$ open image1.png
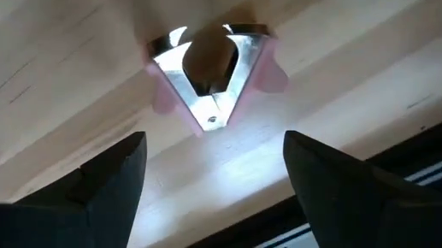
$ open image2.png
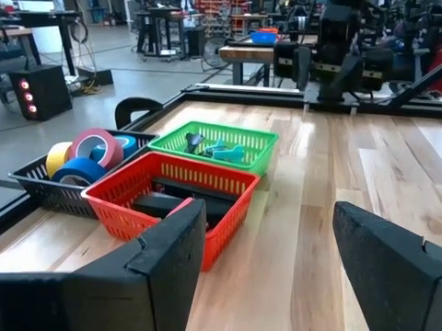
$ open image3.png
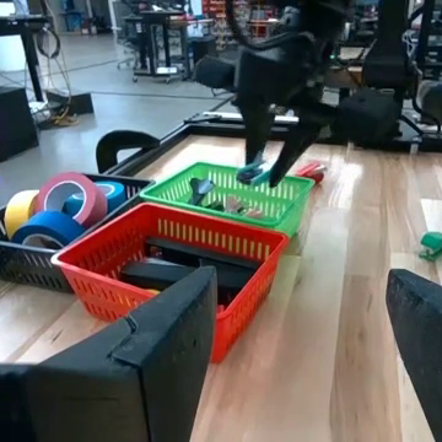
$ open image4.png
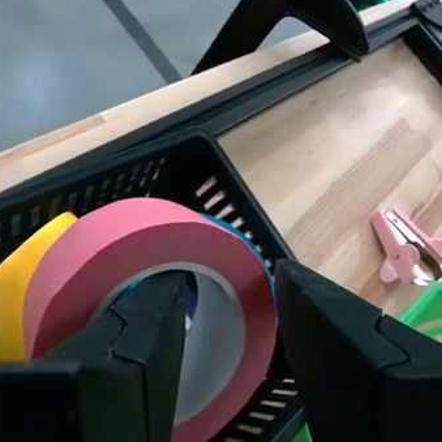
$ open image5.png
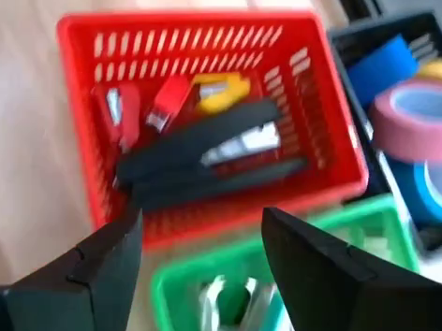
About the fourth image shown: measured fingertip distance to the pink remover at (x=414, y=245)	0.201m
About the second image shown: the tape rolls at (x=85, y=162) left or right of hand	left
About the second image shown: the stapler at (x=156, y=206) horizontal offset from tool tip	left by 0.108m
